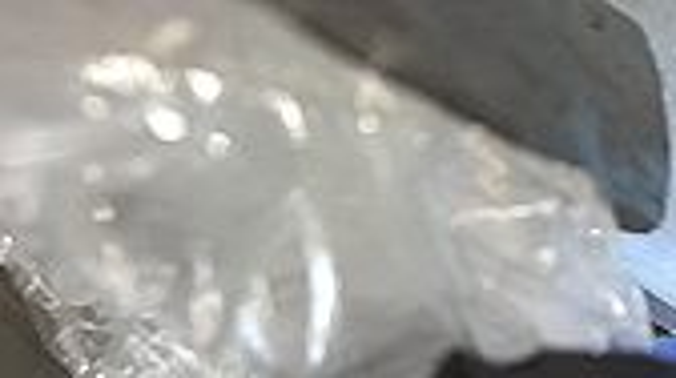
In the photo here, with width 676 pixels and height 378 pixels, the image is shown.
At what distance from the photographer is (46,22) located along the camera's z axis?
9.1cm

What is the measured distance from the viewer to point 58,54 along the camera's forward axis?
98 millimetres

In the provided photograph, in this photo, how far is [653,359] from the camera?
6.6cm

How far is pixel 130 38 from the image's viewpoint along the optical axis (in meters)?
0.104

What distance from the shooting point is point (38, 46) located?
0.093 m

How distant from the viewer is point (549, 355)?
0.063 meters

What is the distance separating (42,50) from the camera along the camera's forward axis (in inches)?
3.70
